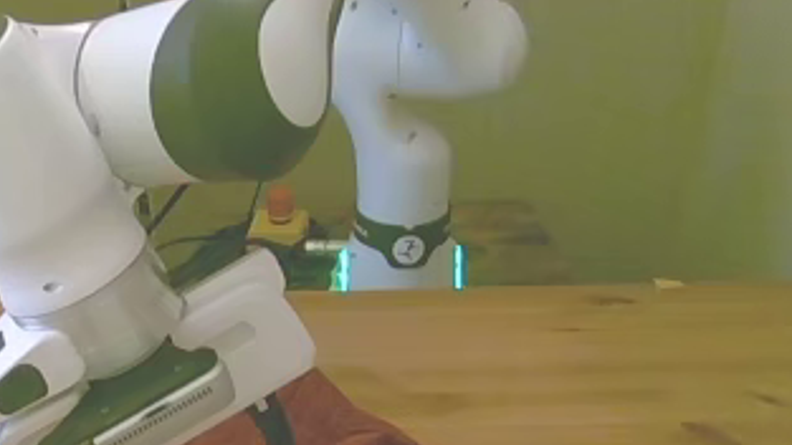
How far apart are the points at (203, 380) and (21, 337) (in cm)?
10.9
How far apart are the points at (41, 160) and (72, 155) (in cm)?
1.8
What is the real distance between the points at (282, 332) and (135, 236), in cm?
11.0
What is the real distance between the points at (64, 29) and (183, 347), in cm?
18.4
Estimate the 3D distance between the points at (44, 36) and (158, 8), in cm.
6.0
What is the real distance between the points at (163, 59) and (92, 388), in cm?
18.6
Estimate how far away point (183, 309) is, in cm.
56.0
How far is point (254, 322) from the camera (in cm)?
57.4
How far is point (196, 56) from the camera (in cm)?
46.5
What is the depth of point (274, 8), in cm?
48.0
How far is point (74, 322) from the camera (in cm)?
51.4
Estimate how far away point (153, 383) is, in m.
0.57
